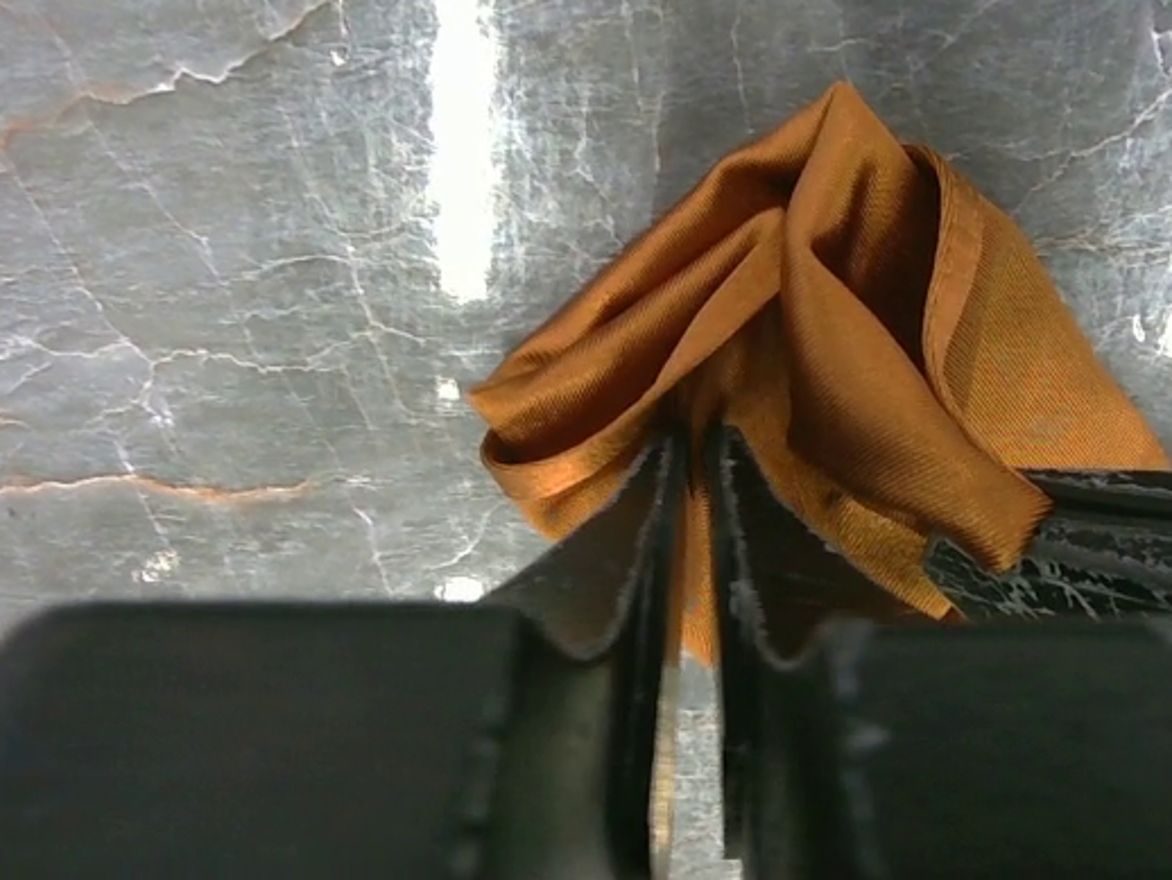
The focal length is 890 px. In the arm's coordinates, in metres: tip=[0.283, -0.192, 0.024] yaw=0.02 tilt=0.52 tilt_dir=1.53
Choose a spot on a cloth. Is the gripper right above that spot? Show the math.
Cloth: at (831, 302)
Going straight down, the gripper lands at: (693, 412)
Gap right in the picture: about 0.017 m
Gap up in the picture: about 0.035 m
Picture right, in the arm's axes = (cos(yaw), sin(yaw)) = (cos(0.02), sin(0.02)) = (1.000, 0.020)
Picture up, in the arm's axes = (-sin(yaw), cos(yaw)) = (-0.020, 1.000)
Move = gap right * picture right + gap up * picture up = 0.017 * (1.000, 0.020) + 0.035 * (-0.020, 1.000) = (0.016, 0.035) m
New position = tip + move = (0.283, -0.192) + (0.016, 0.035) = (0.299, -0.157) m
Length of the move = sqrt(0.016^2 + 0.035^2) = 0.038 m
Lined up (within 0.02 m)? 0.038 >= 0.02, so no
